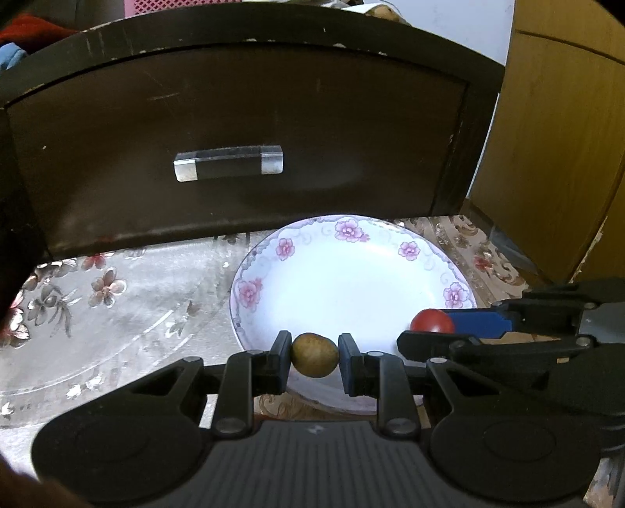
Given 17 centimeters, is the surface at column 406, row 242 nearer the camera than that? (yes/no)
No.
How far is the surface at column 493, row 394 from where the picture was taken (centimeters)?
6.7 centimeters.
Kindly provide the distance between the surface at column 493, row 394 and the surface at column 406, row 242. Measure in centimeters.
19.9 centimeters.
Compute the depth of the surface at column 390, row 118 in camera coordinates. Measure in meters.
0.234 meters.
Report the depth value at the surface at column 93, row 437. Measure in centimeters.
4.4 centimeters.
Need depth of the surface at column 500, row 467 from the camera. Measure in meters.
0.039 meters.
